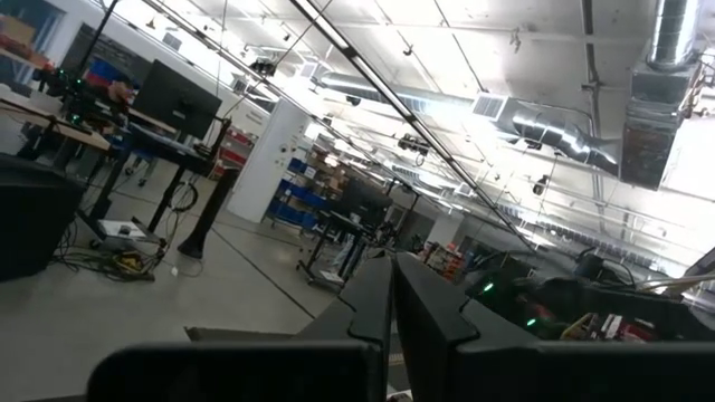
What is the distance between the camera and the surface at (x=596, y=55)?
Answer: Somewhere near 276.6 cm.
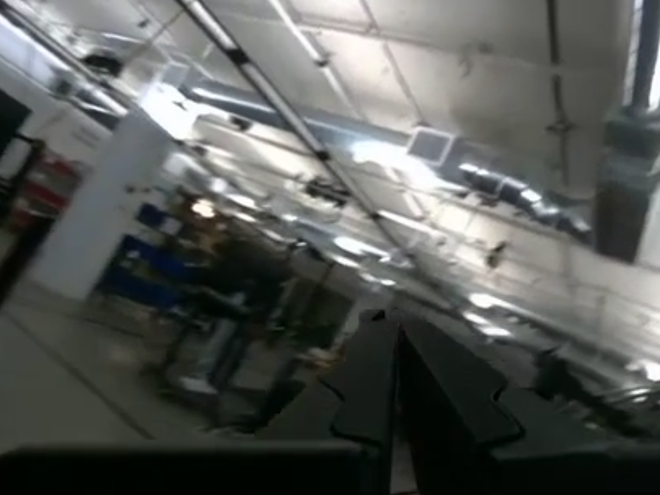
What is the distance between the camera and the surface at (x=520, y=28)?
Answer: Somewhere near 218.1 cm.
